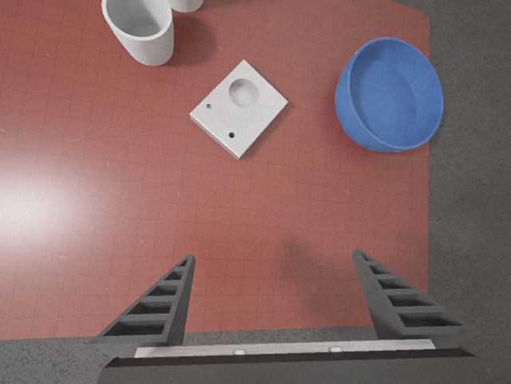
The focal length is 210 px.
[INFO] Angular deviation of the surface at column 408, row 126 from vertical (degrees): 90
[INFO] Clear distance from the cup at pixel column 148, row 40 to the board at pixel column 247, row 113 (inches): 2.0
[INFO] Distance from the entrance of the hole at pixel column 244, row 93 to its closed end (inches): 0.4
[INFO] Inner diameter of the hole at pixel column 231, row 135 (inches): 0.2
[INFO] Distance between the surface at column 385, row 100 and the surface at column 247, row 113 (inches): 6.8
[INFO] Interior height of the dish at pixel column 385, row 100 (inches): 1.0
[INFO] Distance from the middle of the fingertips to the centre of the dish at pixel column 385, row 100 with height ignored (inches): 8.5
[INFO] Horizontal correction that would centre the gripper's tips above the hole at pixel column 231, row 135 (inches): 3.9
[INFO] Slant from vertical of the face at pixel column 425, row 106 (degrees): 11
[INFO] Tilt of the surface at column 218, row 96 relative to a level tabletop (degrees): 0
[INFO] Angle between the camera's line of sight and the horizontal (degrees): 77
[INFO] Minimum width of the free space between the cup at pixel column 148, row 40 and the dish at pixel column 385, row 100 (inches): 6.6
